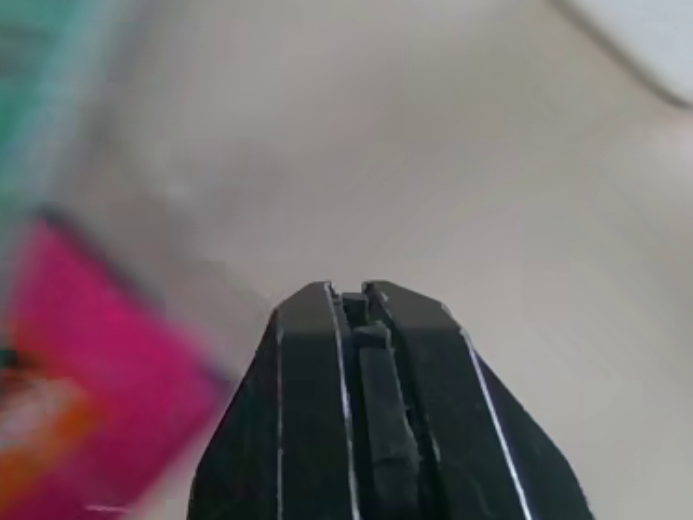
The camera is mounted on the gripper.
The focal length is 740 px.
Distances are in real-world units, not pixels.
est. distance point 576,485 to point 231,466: 0.03 m
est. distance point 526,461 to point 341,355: 0.02 m
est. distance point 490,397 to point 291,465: 0.02 m
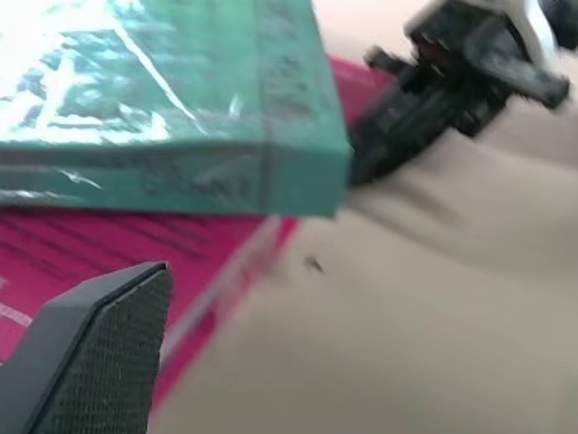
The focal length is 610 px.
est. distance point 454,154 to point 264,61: 0.12 m
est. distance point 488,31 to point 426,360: 0.16 m
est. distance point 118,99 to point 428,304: 0.13 m
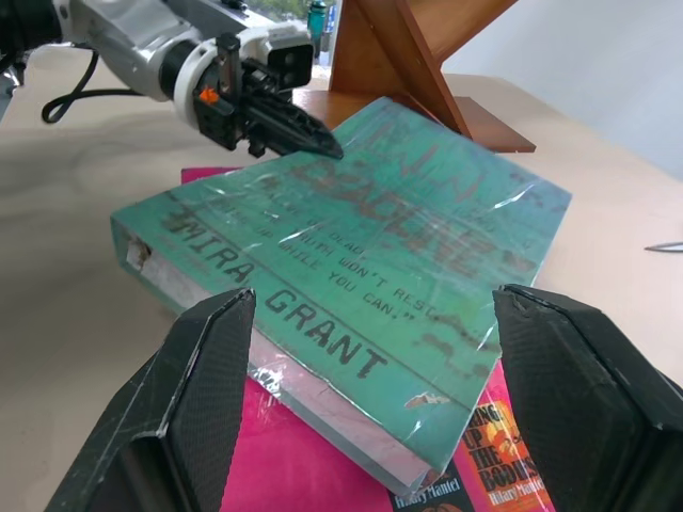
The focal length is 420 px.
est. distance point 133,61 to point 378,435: 0.28 m
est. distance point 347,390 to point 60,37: 0.31 m
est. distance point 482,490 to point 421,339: 0.06 m
